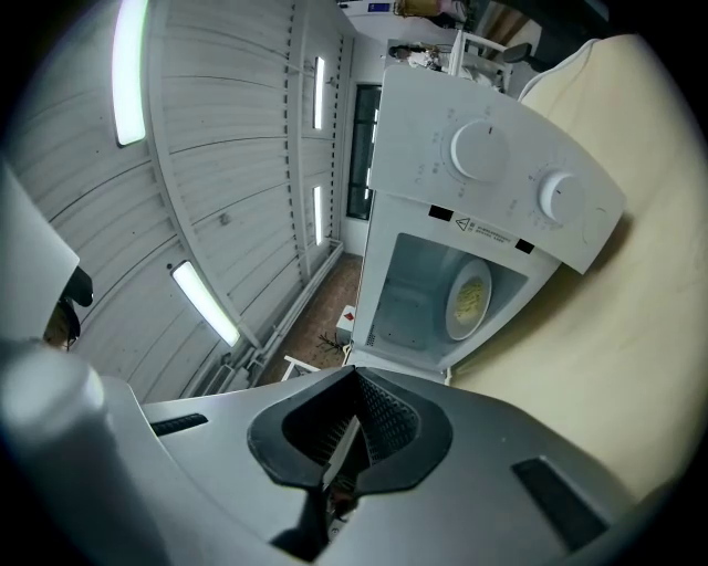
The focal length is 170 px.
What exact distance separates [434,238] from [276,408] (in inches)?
7.65

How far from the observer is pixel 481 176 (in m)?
0.091

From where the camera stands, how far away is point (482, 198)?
10.8 centimetres

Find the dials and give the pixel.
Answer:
[480, 149]

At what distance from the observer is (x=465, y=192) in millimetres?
110

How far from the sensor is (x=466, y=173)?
94mm

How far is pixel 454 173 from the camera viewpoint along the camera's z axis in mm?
104

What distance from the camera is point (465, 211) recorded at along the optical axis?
0.119 meters

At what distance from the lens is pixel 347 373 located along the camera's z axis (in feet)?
0.308

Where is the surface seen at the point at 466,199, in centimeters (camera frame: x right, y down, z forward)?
(9.0, -6.6, 11.3)

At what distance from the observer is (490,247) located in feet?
0.501

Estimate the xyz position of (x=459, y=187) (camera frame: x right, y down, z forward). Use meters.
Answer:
(0.083, -0.074, 0.109)
